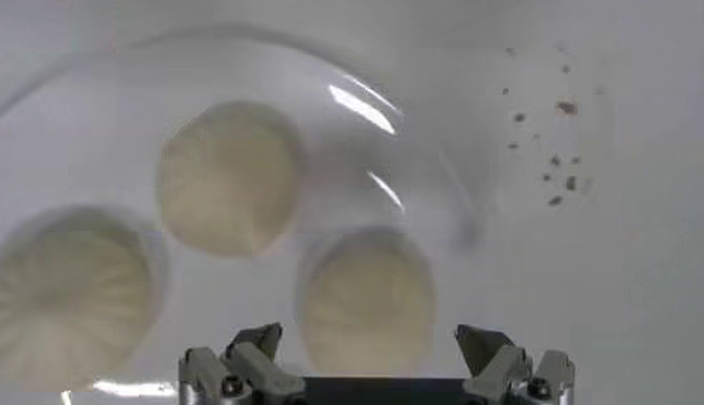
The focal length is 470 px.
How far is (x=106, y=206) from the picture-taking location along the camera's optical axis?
264mm

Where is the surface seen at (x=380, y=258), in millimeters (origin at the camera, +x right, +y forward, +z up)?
(18, 296, -36)

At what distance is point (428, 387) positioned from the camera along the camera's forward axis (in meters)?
0.16

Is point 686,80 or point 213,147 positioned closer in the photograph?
point 213,147

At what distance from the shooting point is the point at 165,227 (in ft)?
0.89

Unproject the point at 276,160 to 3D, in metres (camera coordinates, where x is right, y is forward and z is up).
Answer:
(-0.046, 0.287, 0.025)

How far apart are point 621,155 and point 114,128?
349 millimetres

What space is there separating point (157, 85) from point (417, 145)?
15.7 centimetres

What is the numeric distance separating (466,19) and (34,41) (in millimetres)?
278

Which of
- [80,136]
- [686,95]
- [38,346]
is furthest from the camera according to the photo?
[686,95]

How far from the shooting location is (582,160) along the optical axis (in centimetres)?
34.3

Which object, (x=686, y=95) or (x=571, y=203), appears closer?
(x=571, y=203)

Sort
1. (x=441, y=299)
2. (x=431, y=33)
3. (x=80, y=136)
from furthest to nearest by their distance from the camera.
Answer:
(x=431, y=33), (x=441, y=299), (x=80, y=136)

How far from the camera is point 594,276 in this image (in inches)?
13.17

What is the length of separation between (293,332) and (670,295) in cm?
28.4

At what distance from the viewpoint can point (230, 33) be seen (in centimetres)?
29.9

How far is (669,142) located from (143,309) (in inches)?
15.33

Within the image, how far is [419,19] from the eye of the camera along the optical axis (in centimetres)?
32.8

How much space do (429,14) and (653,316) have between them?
0.904ft

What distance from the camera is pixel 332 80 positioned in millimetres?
283

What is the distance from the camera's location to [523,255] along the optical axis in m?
0.32

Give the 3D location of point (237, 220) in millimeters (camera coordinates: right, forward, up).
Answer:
(-70, 280, -11)
